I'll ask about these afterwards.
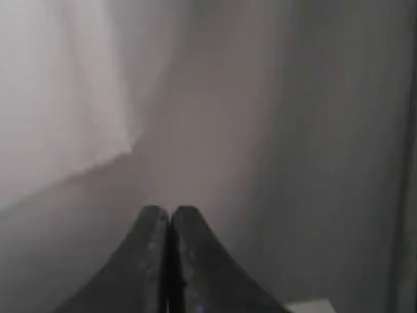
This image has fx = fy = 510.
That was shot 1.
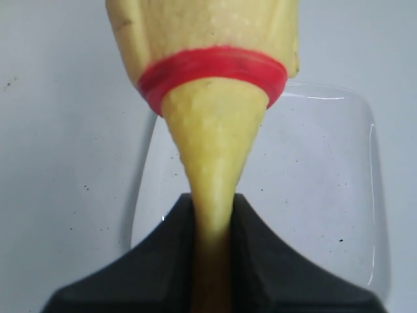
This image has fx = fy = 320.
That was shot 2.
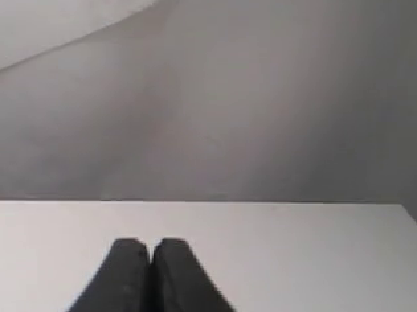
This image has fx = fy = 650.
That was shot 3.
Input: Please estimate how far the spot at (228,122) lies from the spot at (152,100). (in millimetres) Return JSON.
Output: {"value_mm": 111}
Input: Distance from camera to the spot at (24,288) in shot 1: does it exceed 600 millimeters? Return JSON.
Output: {"value": true}
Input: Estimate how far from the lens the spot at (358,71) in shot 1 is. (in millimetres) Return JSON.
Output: {"value_mm": 842}
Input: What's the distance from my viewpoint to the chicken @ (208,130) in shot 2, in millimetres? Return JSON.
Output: {"value_mm": 103}
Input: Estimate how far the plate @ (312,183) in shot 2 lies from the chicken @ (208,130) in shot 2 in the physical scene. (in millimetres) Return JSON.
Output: {"value_mm": 259}
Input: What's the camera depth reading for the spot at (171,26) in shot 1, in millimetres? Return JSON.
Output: {"value_mm": 725}
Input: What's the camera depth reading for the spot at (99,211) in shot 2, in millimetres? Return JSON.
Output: {"value_mm": 313}
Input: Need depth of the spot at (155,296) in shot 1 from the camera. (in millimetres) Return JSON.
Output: {"value_mm": 79}
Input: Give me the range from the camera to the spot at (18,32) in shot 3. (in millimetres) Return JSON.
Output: {"value_mm": 839}
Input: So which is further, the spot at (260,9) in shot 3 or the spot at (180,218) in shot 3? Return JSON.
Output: {"value": "spot at (260,9) in shot 3"}
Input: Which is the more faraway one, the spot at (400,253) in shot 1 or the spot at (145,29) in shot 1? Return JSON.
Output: {"value": "spot at (400,253) in shot 1"}
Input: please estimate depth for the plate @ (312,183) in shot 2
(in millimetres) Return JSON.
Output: {"value_mm": 333}
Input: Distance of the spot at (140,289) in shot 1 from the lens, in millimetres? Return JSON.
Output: {"value_mm": 79}
